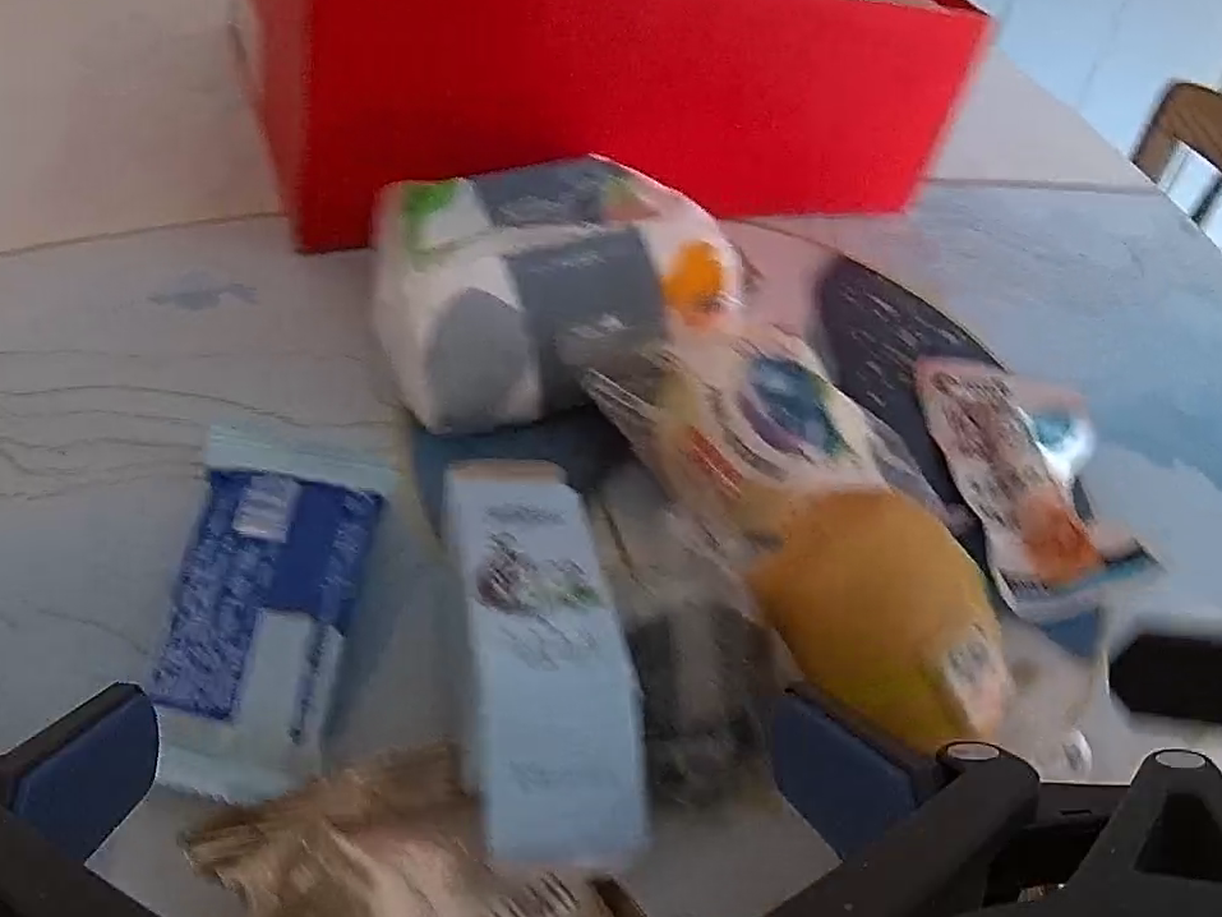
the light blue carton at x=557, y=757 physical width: 3.4 centimeters
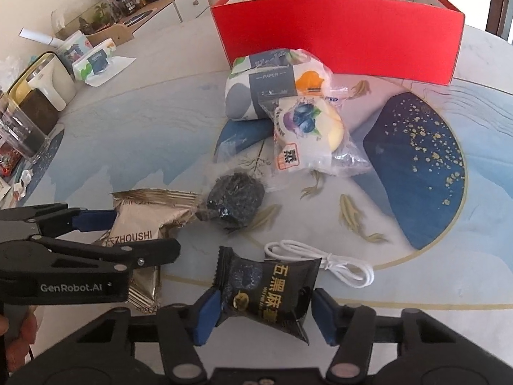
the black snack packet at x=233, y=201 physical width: 3.8 centimeters
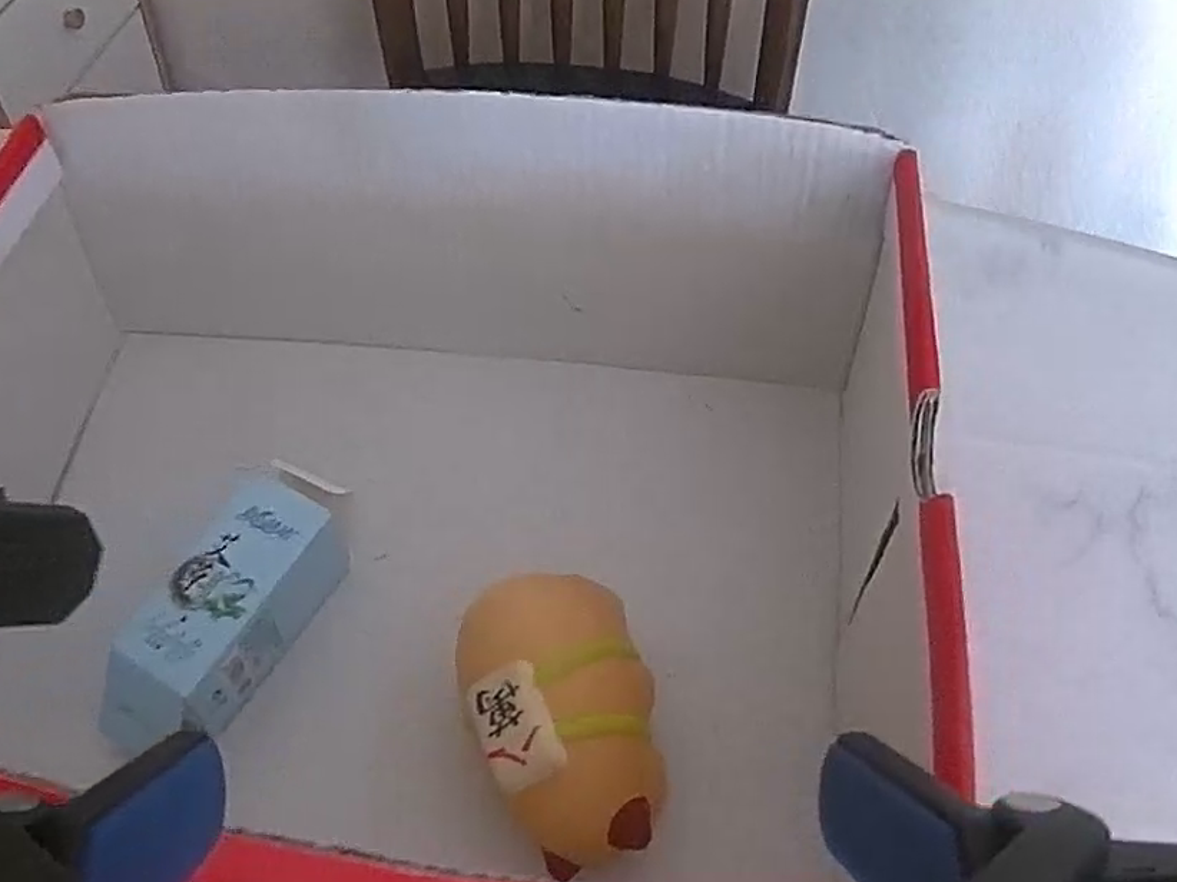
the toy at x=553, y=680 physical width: 4.7 centimeters
